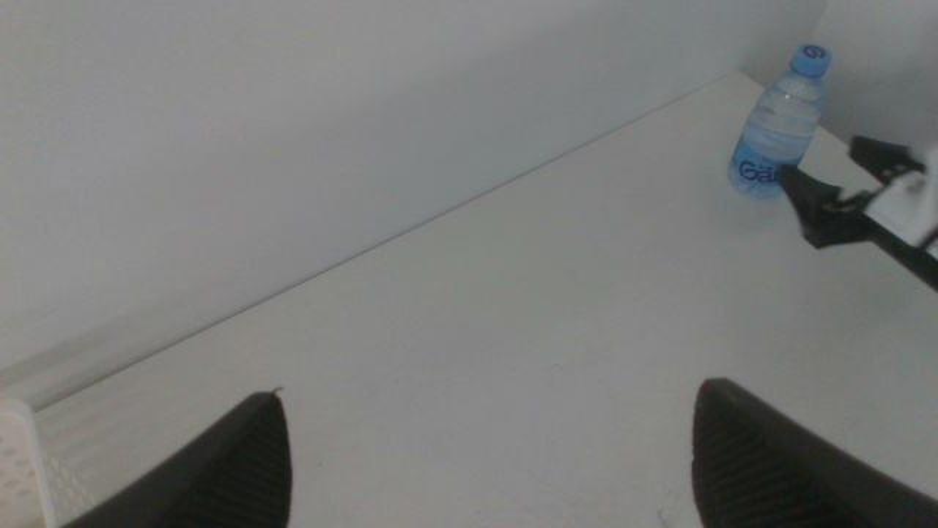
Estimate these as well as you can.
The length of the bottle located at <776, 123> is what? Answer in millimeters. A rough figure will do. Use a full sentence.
Measured end to end, the bottle located at <776, 123> is approximately 157 millimeters.
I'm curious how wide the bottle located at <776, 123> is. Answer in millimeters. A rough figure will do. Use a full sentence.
The real width of the bottle located at <776, 123> is roughly 64 millimeters.
